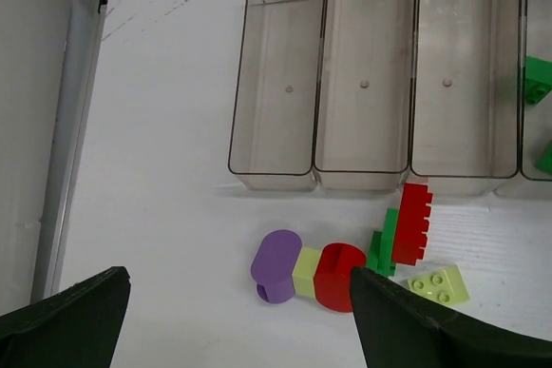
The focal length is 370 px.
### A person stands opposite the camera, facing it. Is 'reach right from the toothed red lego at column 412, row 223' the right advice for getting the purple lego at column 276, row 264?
yes

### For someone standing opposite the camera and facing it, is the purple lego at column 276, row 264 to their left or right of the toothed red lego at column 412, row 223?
right

